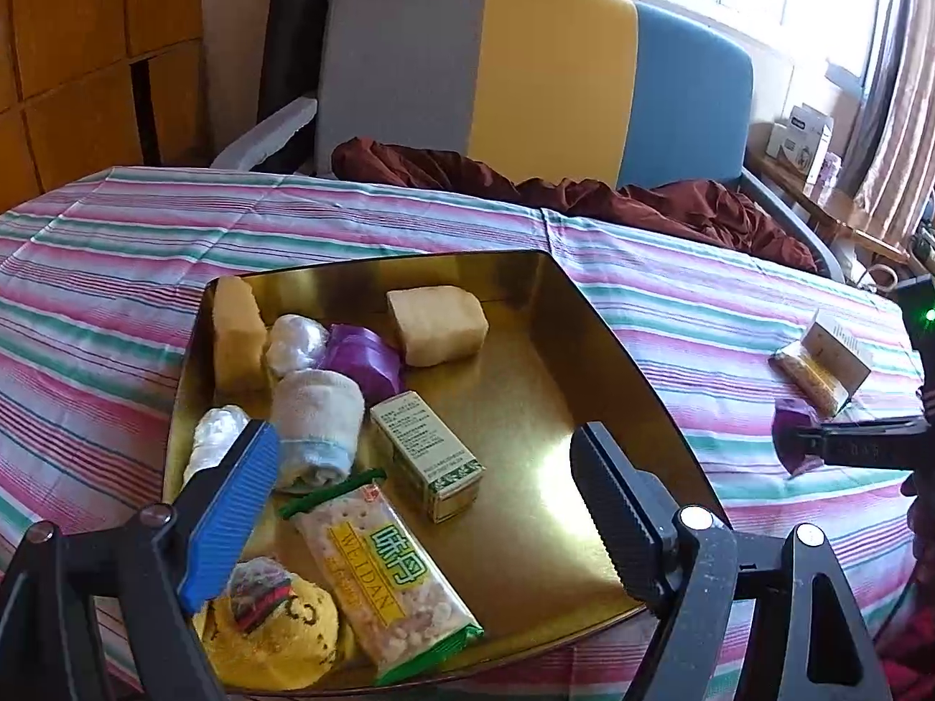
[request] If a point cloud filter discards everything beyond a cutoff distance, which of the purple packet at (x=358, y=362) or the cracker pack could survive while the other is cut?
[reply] the cracker pack
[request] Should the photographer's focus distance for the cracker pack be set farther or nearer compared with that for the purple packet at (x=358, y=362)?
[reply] nearer
